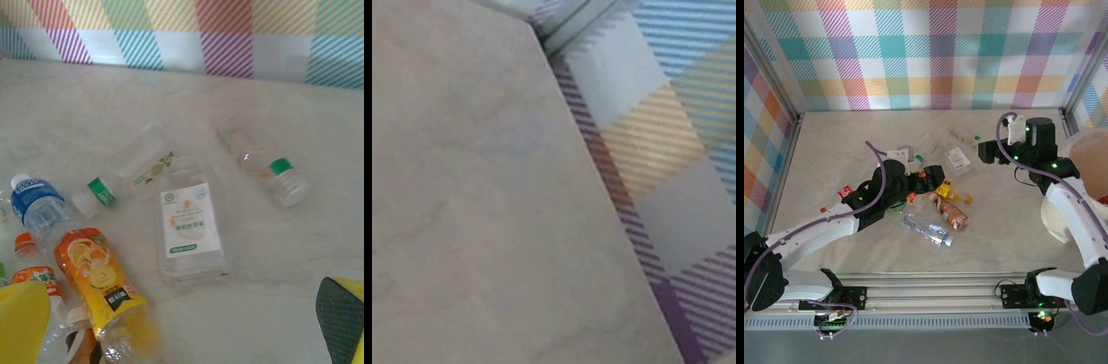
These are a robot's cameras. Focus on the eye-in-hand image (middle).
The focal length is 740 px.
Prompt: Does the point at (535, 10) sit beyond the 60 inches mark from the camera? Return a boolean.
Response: false

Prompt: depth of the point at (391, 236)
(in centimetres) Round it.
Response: 46 centimetres

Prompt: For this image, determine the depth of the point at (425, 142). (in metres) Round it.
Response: 0.55 metres

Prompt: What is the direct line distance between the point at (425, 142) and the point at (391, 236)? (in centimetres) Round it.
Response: 11 centimetres

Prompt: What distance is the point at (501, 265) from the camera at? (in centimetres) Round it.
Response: 54 centimetres

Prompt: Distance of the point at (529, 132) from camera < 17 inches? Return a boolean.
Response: false

